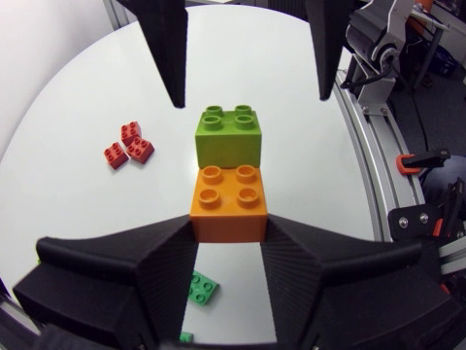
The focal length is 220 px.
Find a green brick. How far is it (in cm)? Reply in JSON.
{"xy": [229, 137], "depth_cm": 10.3}
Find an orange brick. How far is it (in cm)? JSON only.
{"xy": [229, 203], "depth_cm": 9.2}
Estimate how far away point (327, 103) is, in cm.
35.8
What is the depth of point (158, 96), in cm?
41.1
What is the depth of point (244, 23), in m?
0.56
